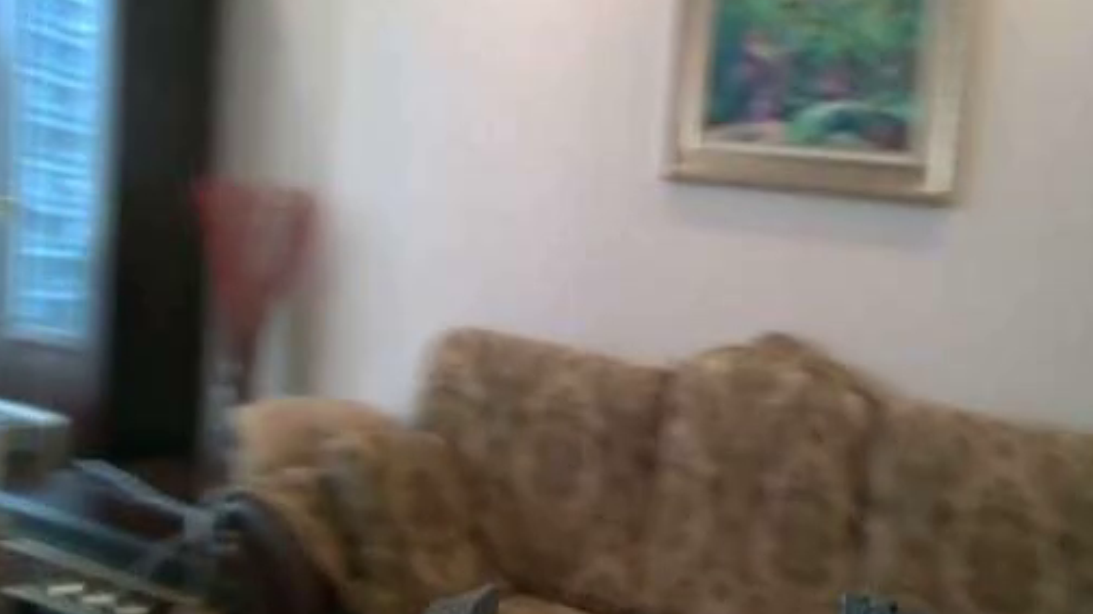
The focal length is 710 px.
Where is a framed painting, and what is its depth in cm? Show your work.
Position in the image: (820, 81)
Endpoints: (684, 19), (965, 41)
Size in pixels = sqrt((965 - 684)^2 + (41 - 19)^2) = 282 px
True size: about 79.1 cm
Distance = focal length * true size / size in pixels = 710 * 79.1 / 282 = 199.2 cm
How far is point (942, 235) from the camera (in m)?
1.958
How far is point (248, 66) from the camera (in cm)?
269.4
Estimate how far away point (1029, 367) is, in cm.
188.7
